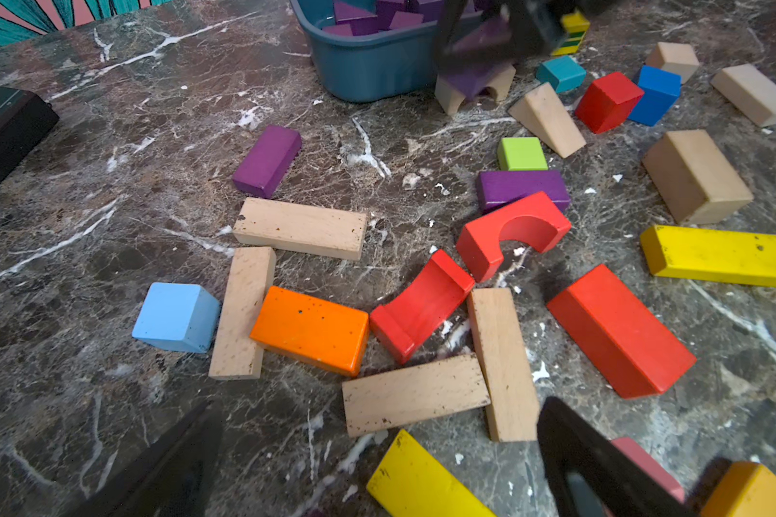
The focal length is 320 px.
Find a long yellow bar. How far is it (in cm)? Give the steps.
Pixel: (732, 255)
Edges: (730, 283), (734, 231)
Span in the image = √((734 − 730)² + (283 − 231)²) = 52 px
Physical span ≈ 3.3 cm
Depth = focal length × physical span / span in the image = 320 × 3.3 / 52 = 20.3 cm
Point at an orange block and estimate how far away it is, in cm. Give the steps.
Pixel: (311, 328)
Edges: (258, 315), (366, 347)
Span in the image = √((366 − 258)² + (347 − 315)²) = 113 px
Physical span ≈ 6.1 cm
Depth = focal length × physical span / span in the image = 320 × 6.1 / 113 = 17.3 cm
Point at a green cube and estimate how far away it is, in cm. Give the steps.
Pixel: (521, 153)
Edges: (496, 155), (543, 153)
Span in the image = √((543 − 496)² + (155 − 153)²) = 47 px
Physical span ≈ 3.5 cm
Depth = focal length × physical span / span in the image = 320 × 3.5 / 47 = 23.8 cm
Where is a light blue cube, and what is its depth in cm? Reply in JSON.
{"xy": [176, 316], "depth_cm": 17.7}
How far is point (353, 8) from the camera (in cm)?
32.4
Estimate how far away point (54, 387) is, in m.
0.19
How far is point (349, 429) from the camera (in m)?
0.16
